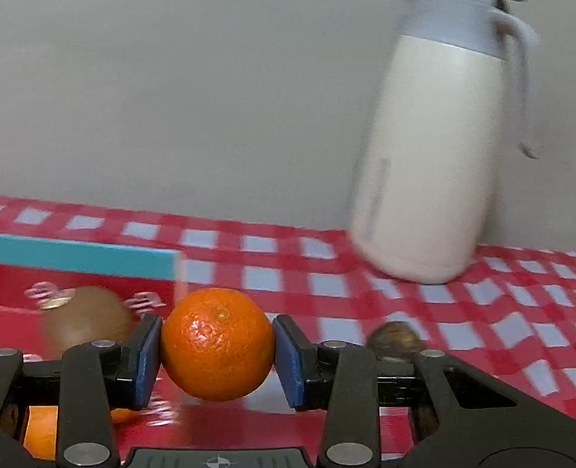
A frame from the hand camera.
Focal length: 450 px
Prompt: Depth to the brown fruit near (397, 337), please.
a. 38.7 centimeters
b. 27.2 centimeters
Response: b.

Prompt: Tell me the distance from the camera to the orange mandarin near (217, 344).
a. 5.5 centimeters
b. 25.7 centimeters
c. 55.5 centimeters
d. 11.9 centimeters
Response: d.

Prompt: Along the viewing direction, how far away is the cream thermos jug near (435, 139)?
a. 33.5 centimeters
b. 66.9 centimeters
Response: a.

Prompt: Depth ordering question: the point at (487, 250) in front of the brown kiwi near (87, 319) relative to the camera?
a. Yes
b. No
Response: b.

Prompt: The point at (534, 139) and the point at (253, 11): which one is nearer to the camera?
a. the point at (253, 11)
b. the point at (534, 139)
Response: b.

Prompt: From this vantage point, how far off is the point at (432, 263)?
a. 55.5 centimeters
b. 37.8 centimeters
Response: b.

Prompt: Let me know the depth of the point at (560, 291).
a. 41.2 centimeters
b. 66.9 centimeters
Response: a.

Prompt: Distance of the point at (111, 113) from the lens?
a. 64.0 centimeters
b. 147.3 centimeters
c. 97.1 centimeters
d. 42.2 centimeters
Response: d.

